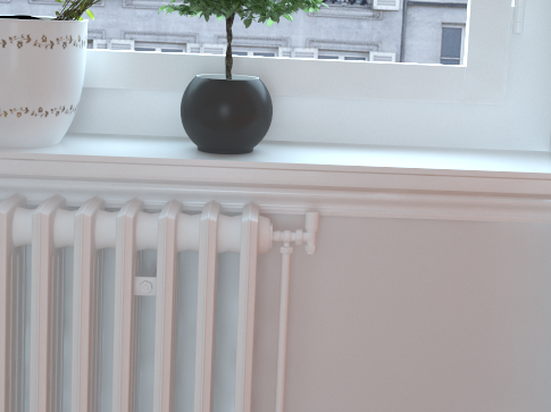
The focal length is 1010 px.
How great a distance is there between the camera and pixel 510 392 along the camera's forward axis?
1759mm

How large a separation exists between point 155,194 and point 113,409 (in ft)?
1.13

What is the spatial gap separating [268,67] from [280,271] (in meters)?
0.37

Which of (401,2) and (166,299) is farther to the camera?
(401,2)

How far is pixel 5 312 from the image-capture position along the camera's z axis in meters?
1.59

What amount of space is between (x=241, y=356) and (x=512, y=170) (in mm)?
526

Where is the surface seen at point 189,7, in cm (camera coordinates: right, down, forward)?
(-14, -33, 167)

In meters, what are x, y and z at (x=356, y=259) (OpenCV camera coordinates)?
(0.14, 0.09, 1.71)

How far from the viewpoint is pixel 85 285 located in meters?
1.58

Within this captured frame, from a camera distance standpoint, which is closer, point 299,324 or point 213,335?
point 213,335

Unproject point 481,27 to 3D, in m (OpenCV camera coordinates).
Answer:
(0.37, -0.32, 1.79)

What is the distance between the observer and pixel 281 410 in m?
1.69

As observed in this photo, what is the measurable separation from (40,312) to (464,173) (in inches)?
27.5

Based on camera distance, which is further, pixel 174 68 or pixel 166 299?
pixel 174 68

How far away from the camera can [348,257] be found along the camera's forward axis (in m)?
1.71

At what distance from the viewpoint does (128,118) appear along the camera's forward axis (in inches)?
72.7

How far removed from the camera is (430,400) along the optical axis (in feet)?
5.78

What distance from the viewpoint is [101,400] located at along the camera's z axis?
1761 mm

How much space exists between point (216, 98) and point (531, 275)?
0.61 metres

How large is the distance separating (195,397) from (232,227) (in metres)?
0.27

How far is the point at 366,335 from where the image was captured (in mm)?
1738
